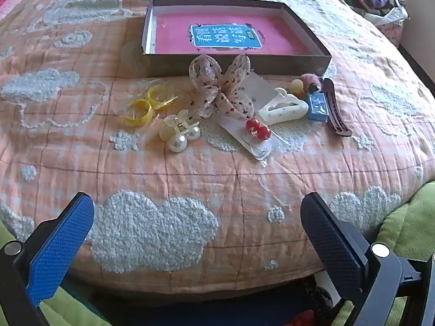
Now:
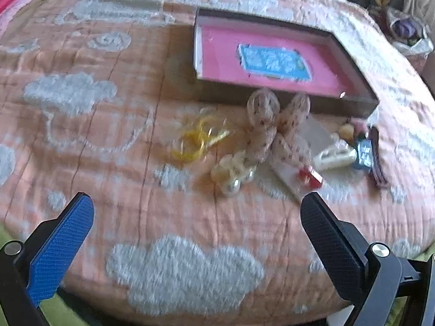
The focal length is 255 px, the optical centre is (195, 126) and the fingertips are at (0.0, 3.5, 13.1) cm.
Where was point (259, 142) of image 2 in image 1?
[200, 100]
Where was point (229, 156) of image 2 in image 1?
[173, 115]
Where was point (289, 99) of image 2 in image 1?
[231, 60]
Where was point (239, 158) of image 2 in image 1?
[183, 117]
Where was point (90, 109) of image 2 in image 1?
[56, 94]
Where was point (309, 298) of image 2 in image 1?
[276, 251]
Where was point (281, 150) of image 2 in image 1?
[224, 105]
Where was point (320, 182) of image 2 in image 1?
[268, 132]
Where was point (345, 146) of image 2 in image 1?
[294, 98]
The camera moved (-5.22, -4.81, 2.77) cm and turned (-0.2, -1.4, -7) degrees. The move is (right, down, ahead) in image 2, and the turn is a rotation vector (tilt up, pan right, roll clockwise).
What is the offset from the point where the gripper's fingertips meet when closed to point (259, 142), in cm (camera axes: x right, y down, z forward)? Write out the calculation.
Match in image 1: (200, 100)
Lens distortion: small
With the camera's turn undone = (200, 100) rotated by (0.2, 1.4, 7) degrees = (209, 100)
Disparity in x = 209 − 259 = -50 px
Pixels from centre = 209 − 195 = 14 px
Depth = (focal length × move right − pixels from centre × move ahead) / disparity = (255 × (-5.22) − 14 × 2.77) / (-50) = (-1331.1 − 38.78) / (-50) = -1369.88 / (-50) = 27.4 cm
Right of the camera ≈ 7.1 cm
Down from the camera ≈ 1.8 cm
From the fingertips = (right, down, depth) − fingertips = (7.1, 1.8, 27.4) − (0.0, 3.5, 13.1) = (7.1, -1.7, 14.3) cm
If I closed now, would that point be between the fingertips? no
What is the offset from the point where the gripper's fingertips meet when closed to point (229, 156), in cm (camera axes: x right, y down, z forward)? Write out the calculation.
Match in image 1: (173, 115)
Lens distortion: small
With the camera's turn undone = (173, 115) rotated by (0.2, 1.4, 7) degrees = (181, 112)
Disparity in x = 181 − 229 = -48 px
Pixels from centre = 181 − 195 = -14 px
Depth = (focal length × move right − pixels from centre × move ahead) / disparity = (255 × (-5.22) − (-14) × 2.77) / (-48) = (-1331.1 − (-38.78)) / (-48) = -1292.32 / (-48) = 26.9 cm
Right of the camera = (x − centre x) × depth / focal length = (229 − 195) × 26.9 / 255 = 3.6 cm
Down from the camera = (y − centre y) × depth / focal length = (156 − 126) × 26.9 / 255 = 3.2 cm
From the fingertips = (right, down, depth) − fingertips = (3.6, 3.2, 26.9) − (0.0, 3.5, 13.1) = (3.6, -0.3, 13.8) cm
If I closed now, would that point be between the fingertips? no
